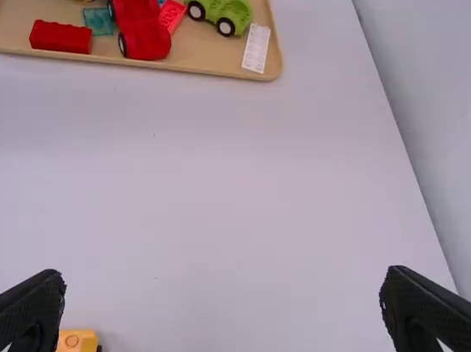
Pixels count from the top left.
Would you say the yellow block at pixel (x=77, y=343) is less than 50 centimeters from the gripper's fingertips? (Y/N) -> Y
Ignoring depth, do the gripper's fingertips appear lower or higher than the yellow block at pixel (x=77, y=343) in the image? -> higher
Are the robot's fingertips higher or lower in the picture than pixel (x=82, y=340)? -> higher
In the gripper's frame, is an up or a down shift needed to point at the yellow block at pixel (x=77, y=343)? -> down
